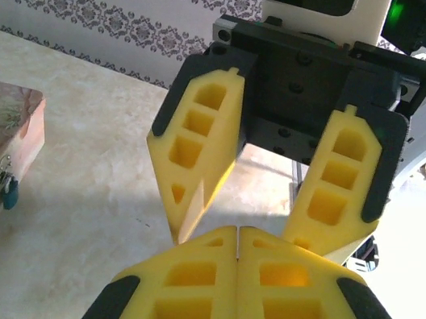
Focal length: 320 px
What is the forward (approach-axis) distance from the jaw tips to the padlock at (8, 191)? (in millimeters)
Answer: 215 mm ahead.
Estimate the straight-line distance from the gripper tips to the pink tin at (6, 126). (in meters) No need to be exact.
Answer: It's 0.38 m.
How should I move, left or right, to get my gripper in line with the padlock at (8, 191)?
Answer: Left, no doubt.
